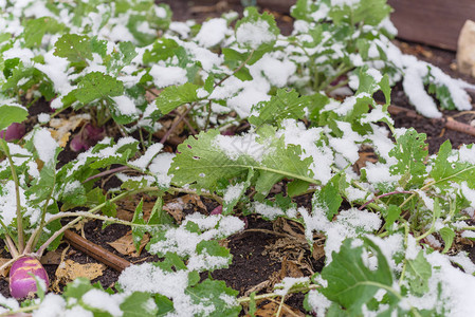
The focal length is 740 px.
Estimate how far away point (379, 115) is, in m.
1.01
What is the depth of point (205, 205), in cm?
105.8
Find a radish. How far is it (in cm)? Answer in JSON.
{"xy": [26, 277], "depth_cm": 88.7}
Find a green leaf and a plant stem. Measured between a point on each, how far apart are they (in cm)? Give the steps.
Green leaf: pixel (226, 167), depth ≈ 93.0 cm
Plant stem: pixel (90, 211), depth ≈ 96.6 cm
Offset in the image plane ≈ 18.7 cm
Depth offset = 96.6 - 93.0 = 3.6 cm
Total distance = √(offset in the image plane² + depth offset²) = √(18.7² + 3.6²) = 19.0 cm
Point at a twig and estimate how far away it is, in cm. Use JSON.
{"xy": [96, 252], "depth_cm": 96.6}
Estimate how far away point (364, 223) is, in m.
0.91
